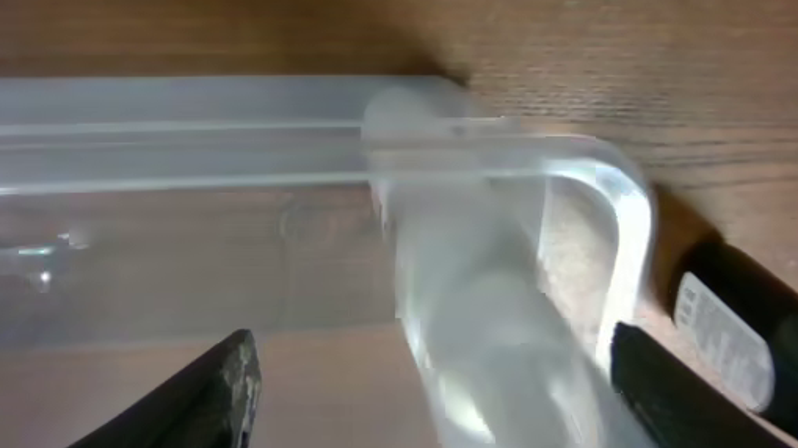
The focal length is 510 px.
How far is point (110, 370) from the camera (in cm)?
21.7
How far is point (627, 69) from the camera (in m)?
0.196
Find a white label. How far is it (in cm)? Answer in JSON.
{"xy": [758, 339], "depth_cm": 19.2}
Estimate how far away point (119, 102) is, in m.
0.172
